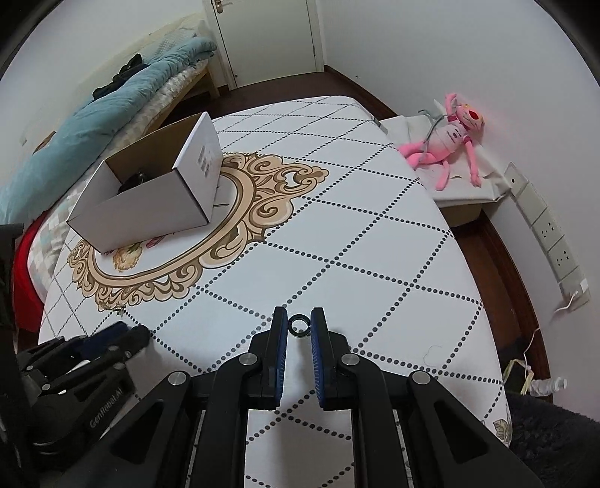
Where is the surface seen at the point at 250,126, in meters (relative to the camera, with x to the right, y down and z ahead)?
(-0.073, -0.198, 0.312)

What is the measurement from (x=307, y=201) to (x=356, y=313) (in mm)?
111

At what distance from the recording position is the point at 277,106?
33.9cm

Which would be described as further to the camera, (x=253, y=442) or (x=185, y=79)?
(x=185, y=79)

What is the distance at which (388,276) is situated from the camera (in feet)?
0.526

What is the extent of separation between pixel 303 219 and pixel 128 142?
667 millimetres

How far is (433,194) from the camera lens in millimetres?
499

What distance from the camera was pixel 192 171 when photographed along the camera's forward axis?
17.9 centimetres

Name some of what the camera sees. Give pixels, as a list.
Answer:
- thin ring (299, 326)

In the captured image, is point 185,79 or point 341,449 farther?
point 185,79

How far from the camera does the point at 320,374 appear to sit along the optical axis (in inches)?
2.84

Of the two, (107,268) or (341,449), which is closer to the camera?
(341,449)

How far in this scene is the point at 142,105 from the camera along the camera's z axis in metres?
0.561

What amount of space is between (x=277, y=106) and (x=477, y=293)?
0.392 m

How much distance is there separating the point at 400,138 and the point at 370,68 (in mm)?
792

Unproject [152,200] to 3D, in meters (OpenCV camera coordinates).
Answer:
(-0.130, -0.049, 0.173)

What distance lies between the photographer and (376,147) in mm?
242

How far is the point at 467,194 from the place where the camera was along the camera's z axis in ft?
1.604
